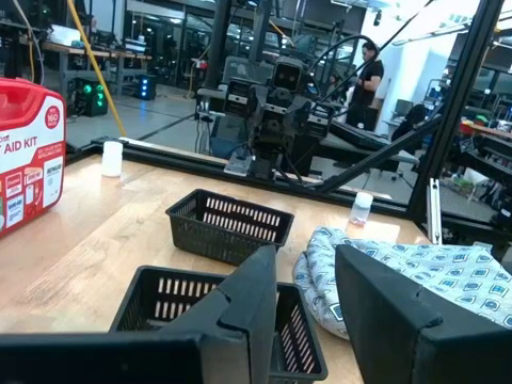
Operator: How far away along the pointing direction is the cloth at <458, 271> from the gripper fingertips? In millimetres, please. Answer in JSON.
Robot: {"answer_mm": 315}
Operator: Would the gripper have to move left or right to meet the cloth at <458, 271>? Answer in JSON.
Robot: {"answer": "right"}
